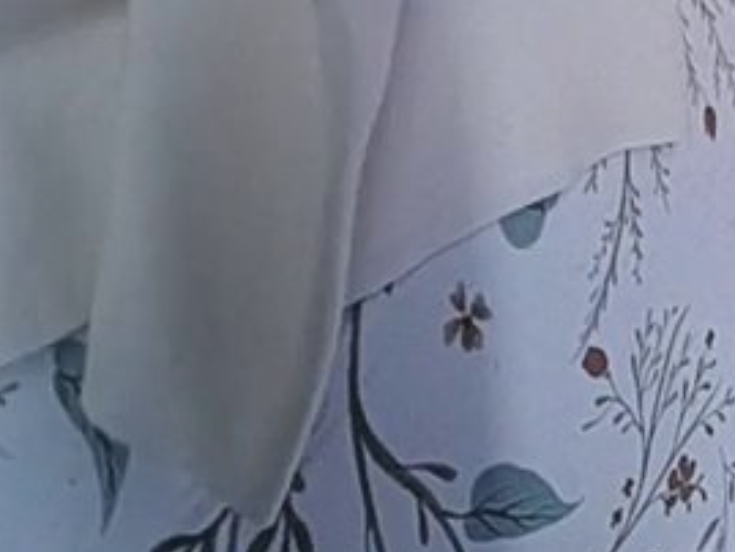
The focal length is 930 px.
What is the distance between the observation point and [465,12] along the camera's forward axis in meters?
0.14

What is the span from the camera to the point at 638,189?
17.5 cm

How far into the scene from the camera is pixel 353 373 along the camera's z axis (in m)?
0.13

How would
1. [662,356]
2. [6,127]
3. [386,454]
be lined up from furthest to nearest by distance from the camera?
1. [662,356]
2. [386,454]
3. [6,127]

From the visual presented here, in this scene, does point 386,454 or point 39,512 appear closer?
point 39,512

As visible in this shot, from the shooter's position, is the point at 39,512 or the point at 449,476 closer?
the point at 39,512

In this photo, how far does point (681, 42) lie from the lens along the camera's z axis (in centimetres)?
17.8

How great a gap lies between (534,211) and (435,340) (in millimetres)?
30

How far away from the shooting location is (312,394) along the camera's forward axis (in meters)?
0.13

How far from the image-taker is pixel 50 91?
0.328 feet

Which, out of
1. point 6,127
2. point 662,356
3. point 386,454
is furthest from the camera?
point 662,356

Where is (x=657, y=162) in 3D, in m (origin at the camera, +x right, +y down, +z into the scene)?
(0.058, -0.023, 0.179)

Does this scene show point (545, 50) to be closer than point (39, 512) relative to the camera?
No

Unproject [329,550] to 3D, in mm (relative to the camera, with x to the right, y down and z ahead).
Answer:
(-5, 41, 135)

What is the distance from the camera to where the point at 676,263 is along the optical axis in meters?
0.19

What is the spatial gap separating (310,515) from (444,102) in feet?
0.21

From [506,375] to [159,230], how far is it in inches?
2.80

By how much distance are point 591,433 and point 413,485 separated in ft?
0.15

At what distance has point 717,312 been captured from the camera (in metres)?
0.20

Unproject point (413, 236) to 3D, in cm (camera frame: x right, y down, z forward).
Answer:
(0.7, -0.6, 13.8)

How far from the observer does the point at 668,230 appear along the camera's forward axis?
18.4 centimetres

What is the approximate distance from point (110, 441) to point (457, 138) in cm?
6.9

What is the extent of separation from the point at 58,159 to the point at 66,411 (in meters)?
0.03
